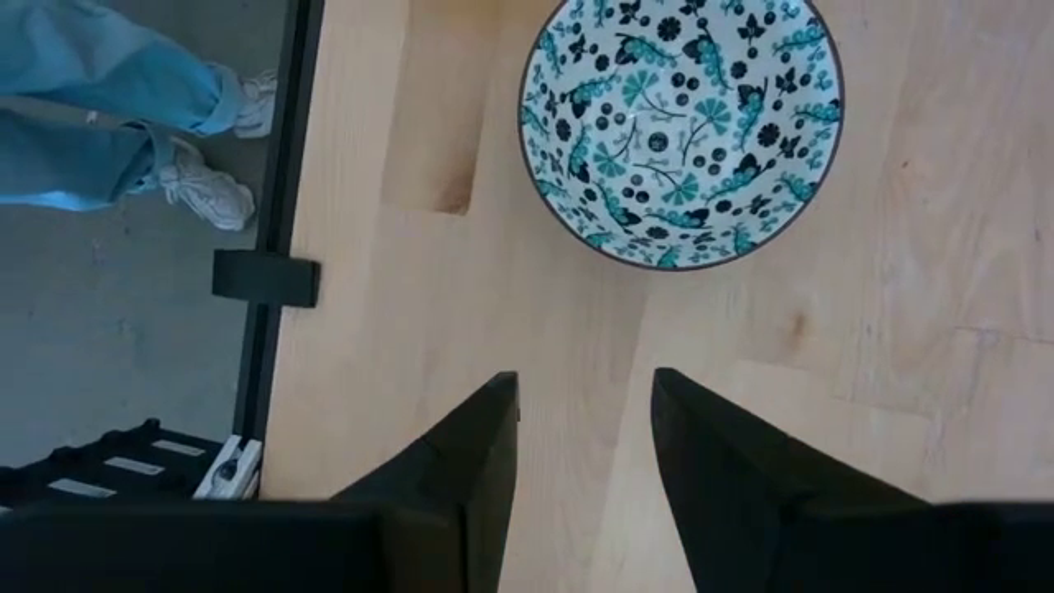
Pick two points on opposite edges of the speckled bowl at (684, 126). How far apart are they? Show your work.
Real span: about 11.7 cm
Edge pixels: (521, 135), (839, 135)
Span in the image = 839 - 521 = 318 px
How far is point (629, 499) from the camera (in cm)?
26.9
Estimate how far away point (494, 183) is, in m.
0.265
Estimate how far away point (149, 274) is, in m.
1.160
